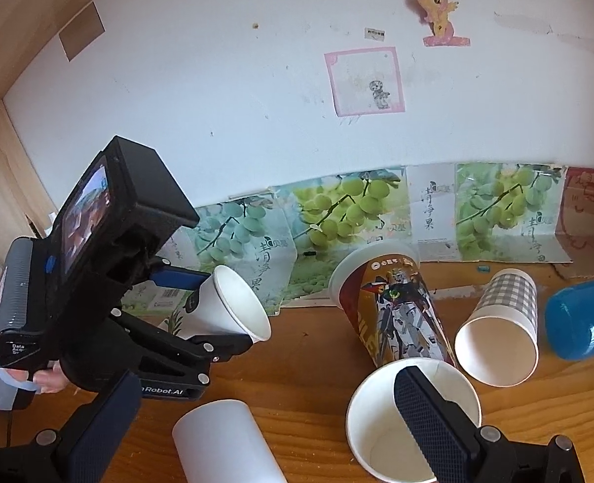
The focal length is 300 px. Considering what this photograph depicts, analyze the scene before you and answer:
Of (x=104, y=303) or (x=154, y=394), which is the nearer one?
(x=104, y=303)

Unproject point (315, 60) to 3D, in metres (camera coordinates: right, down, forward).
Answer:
(0.023, -0.184, 0.269)

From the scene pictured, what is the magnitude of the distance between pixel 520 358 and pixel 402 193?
21.8 centimetres

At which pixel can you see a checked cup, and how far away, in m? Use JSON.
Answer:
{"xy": [501, 333], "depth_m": 0.180}

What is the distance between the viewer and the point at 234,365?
282 millimetres

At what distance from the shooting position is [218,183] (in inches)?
14.67

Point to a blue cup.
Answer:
[593,318]

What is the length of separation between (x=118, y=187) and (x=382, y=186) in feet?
0.94

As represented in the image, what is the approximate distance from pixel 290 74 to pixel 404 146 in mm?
140

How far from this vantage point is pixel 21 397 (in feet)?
0.40

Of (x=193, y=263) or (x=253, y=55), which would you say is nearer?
(x=253, y=55)

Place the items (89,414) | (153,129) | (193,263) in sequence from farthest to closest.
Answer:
(193,263) > (153,129) > (89,414)

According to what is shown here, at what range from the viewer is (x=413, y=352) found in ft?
0.60

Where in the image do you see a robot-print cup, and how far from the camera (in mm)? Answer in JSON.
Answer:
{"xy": [398, 316], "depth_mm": 203}

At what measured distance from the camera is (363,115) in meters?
0.29

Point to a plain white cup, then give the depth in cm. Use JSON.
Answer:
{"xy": [233, 469], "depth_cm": 14.6}

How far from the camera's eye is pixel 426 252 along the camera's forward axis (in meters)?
0.35

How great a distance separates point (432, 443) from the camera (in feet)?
0.24

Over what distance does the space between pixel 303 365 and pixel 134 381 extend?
0.646ft

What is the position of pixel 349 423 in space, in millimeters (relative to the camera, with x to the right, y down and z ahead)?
(29, 91, 133)

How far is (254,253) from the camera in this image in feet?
1.39
